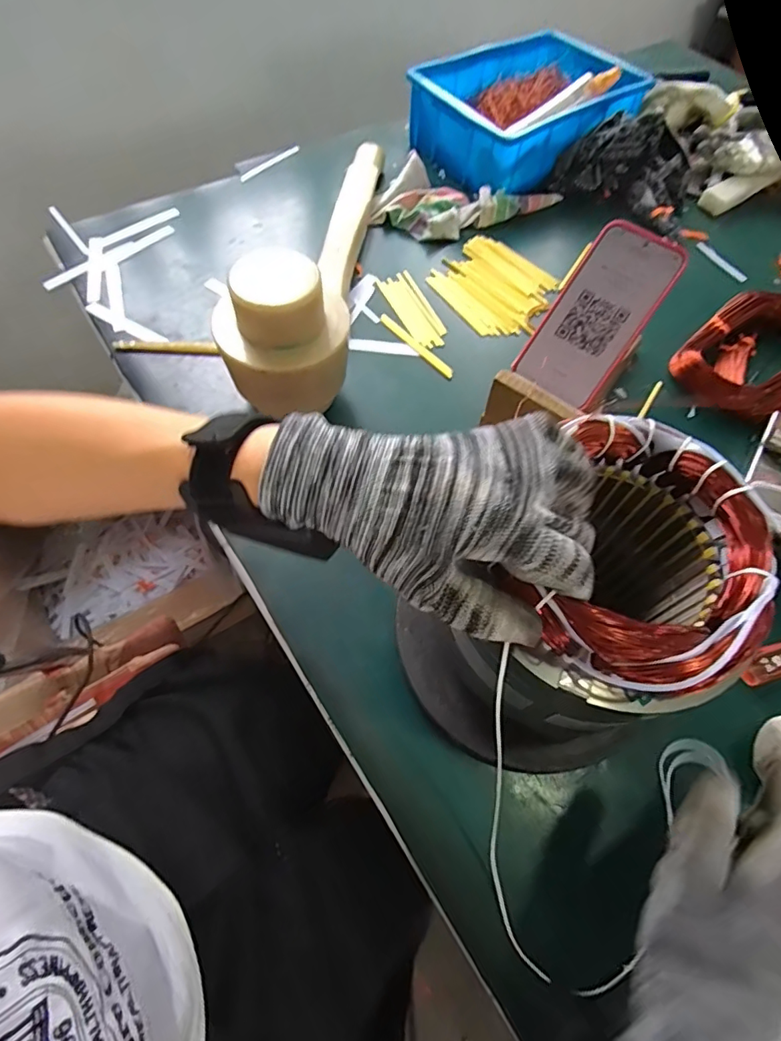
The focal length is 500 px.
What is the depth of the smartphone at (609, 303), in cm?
46.7
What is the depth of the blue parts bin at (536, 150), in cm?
71.6
